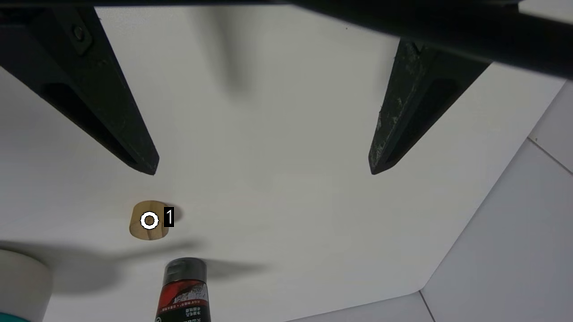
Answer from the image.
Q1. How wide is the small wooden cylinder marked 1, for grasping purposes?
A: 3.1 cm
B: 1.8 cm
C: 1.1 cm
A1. A

